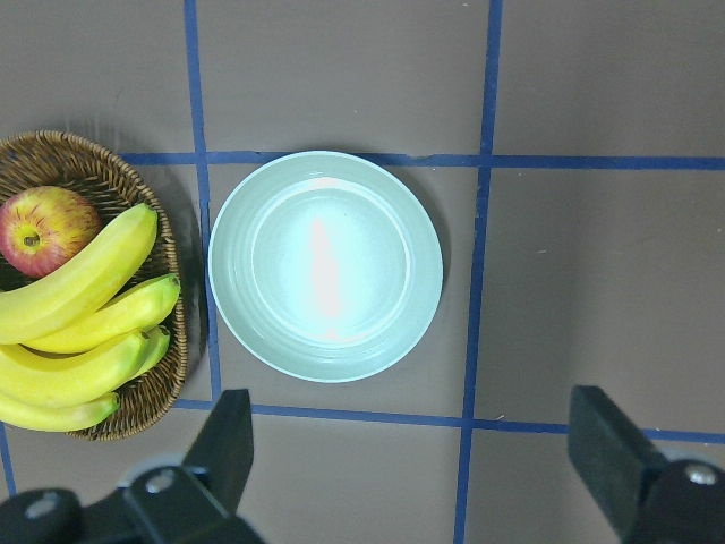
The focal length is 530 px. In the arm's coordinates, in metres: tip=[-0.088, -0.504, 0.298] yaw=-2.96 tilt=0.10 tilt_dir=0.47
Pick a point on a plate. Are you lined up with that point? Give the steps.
Plate: pixel (325, 263)
Going straight down, the gripper lands at: (425, 237)
Offset right in the image ~ -0.086 m
Offset up in the image ~ -0.024 m
Image right, in the arm's axes = (cos(yaw), sin(yaw)) = (cos(-2.96), sin(-2.96)) = (-0.984, -0.181)
Image up, in the arm's axes = (-sin(yaw), cos(yaw)) = (0.181, -0.984)
Move = offset right * image right + offset up * image up = -0.086 * (-0.984, -0.181) + (-0.024) * (0.181, -0.984) = (0.080, 0.039) m
Goal = tip + move = (-0.088, -0.504) + (0.080, 0.039) = (-0.008, -0.465) m
Length of the move = sqrt(0.080**2 + 0.039**2) = 0.089 m
Lined up (within 0.02 m)? 0.089 >= 0.02, so no
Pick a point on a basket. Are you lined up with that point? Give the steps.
Basket: pixel (43, 158)
Going straight down, the gripper lands at: (425, 237)
Offset right in the image ~ -0.320 m
Offset up in the image ~ 0.069 m
Image right, in the arm's axes = (cos(yaw), sin(yaw)) = (cos(-2.96), sin(-2.96)) = (-0.984, -0.181)
Image up, in the arm's axes = (-sin(yaw), cos(yaw)) = (0.181, -0.984)
Move = offset right * image right + offset up * image up = -0.320 * (-0.984, -0.181) + 0.069 * (0.181, -0.984) = (0.327, -0.010) m
Goal = tip + move = (-0.088, -0.504) + (0.327, -0.010) = (0.239, -0.514) m
Length of the move = sqrt(0.327**2 + (-0.010)**2) = 0.327 m
Lined up (within 0.02 m)? 0.327 >= 0.02, so no
